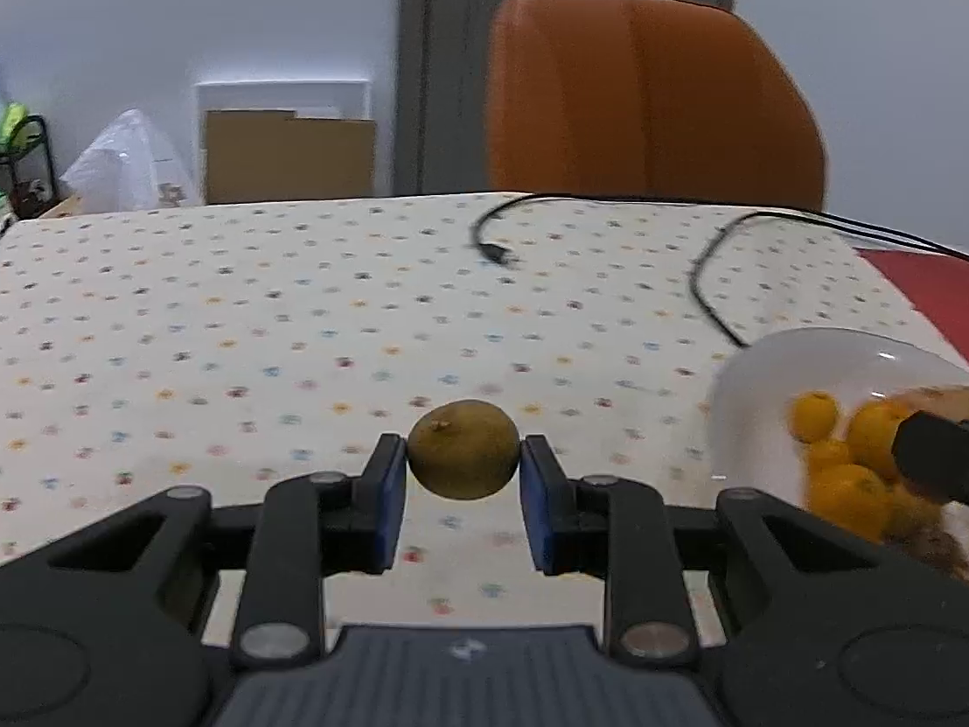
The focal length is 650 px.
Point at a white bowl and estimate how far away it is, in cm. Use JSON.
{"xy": [752, 448], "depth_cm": 26.5}
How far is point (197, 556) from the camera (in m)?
0.08
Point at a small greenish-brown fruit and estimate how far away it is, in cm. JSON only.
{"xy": [461, 448], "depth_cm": 14.2}
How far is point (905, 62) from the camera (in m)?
0.95
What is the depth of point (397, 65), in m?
1.57
